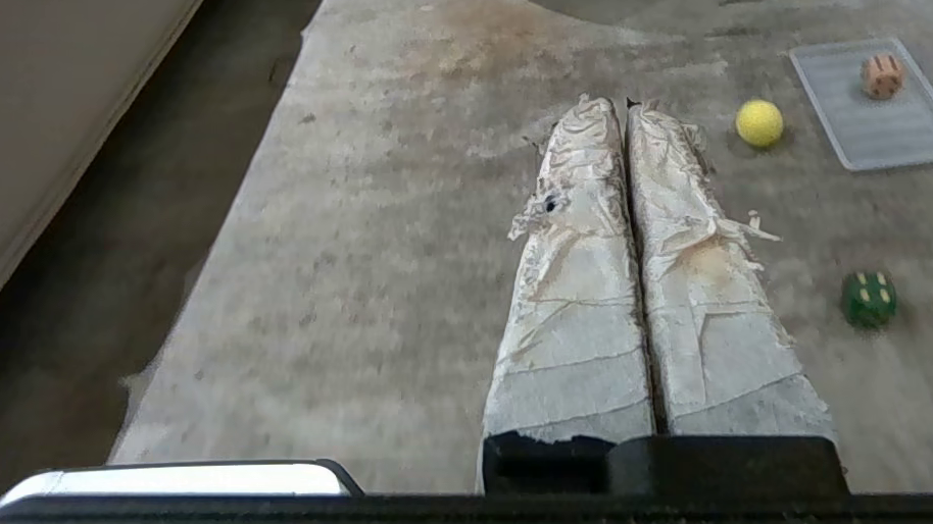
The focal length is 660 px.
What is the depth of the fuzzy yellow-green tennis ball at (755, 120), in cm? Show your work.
Physical size ≈ 6.9 cm
Endpoints: (738, 112), (781, 134)
Size in pixels = √((781 - 738)² + (134 - 112)²) = 48 px
Distance from the camera = focal length × physical size / size in pixels = 660 × 6.9 / 48 = 94.9 cm
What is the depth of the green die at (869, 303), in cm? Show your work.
Physical size ≈ 6.2 cm
Endpoints: (869, 272), (869, 327)
Size in pixels = 327 - 272 = 55 px
Distance from the camera = focal length × physical size / size in pixels = 660 × 6.2 / 55 = 74.4 cm
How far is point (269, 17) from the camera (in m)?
1.363
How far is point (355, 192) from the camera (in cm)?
100.7
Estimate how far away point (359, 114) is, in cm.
112.7
